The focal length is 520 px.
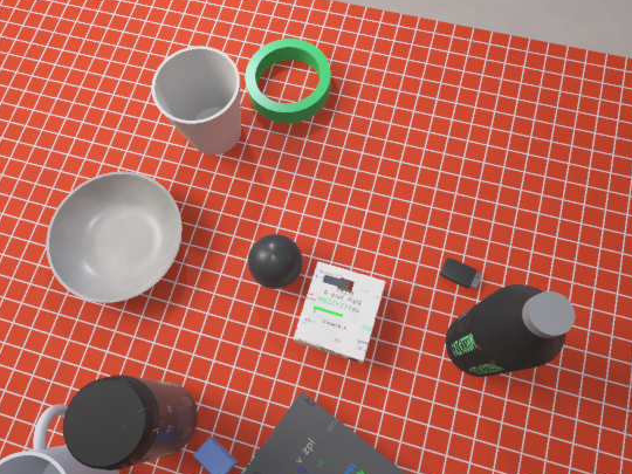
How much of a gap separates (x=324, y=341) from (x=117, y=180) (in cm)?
28.7

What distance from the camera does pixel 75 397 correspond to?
1.254 ft

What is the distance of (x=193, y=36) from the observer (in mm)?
657

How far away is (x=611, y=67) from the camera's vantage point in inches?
24.67

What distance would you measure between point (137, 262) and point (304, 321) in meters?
0.197

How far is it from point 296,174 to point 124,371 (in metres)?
0.280

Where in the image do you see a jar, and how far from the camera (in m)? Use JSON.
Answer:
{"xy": [128, 421], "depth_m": 0.376}

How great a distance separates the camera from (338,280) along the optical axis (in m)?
0.527

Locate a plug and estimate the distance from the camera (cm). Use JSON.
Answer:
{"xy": [460, 274], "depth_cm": 54.6}

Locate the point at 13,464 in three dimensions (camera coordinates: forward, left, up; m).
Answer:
(0.435, 0.258, -0.194)

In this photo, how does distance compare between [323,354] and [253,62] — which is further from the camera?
[253,62]

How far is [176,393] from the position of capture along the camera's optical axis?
0.466 metres

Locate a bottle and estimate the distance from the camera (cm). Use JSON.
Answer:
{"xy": [509, 331], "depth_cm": 38.7}

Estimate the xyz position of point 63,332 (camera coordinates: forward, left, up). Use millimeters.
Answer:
(546, 268, -102)

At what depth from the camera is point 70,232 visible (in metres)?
0.565

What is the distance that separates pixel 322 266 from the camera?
0.532 m

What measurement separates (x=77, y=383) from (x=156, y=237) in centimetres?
17.1

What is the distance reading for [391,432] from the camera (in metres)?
0.508

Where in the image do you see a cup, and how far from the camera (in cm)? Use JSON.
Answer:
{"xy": [200, 96], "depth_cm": 59.9}
